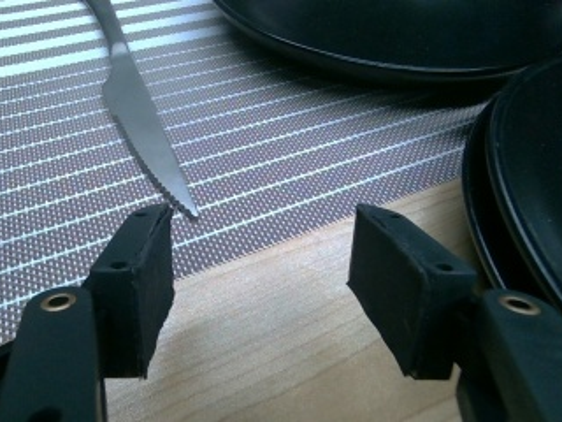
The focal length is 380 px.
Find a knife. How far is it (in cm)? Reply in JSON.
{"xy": [137, 109], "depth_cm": 18.4}
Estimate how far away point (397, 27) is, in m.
0.23
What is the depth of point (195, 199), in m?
0.15
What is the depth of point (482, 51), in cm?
21.0
